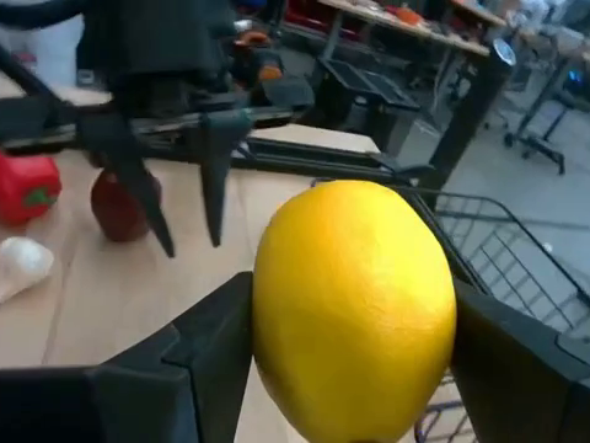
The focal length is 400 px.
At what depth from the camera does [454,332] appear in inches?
3.46

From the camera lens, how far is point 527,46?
12.268 feet

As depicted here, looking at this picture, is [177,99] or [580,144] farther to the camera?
[580,144]

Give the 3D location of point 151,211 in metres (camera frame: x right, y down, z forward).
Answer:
(-0.083, -0.006, 0.237)

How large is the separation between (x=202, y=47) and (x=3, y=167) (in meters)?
0.319

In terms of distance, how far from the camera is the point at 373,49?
3617mm

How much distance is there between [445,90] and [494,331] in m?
4.375

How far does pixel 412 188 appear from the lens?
2.326 ft

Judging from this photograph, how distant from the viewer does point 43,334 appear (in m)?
0.352

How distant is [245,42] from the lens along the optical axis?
206.1 centimetres

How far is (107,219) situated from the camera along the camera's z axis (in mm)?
423

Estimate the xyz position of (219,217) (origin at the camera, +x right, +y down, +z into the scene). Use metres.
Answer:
(-0.046, -0.003, 0.250)

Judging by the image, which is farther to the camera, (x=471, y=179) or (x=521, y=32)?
(x=521, y=32)

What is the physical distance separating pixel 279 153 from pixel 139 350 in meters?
0.624

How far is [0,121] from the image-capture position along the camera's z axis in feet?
0.649

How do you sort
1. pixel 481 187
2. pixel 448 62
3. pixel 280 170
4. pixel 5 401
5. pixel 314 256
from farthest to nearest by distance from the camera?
pixel 448 62 → pixel 481 187 → pixel 280 170 → pixel 314 256 → pixel 5 401

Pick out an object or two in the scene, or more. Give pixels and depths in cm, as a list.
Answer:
- lemon (352, 307): 8.0 cm

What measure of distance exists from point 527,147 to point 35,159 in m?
4.594
